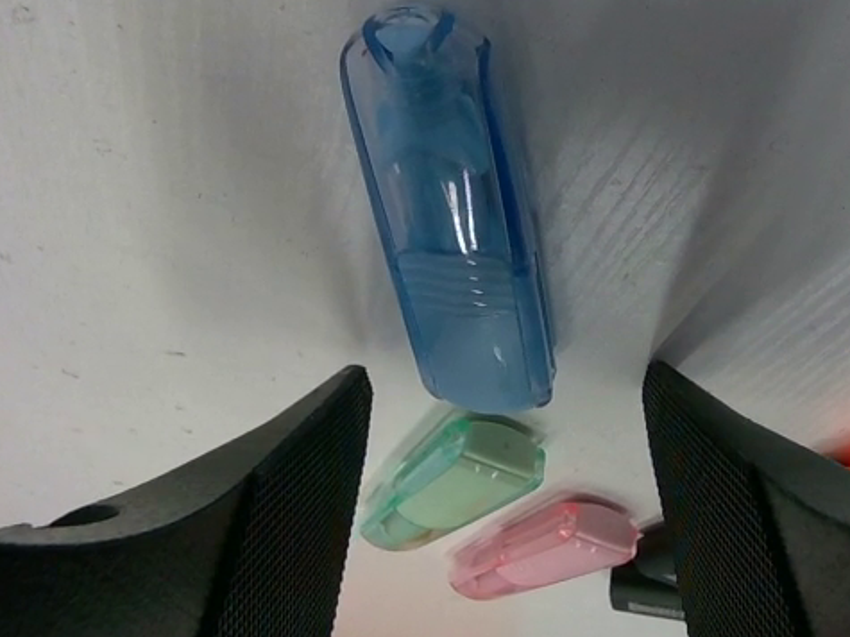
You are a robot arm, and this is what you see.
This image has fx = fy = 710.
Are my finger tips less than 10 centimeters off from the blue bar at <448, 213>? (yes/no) Yes
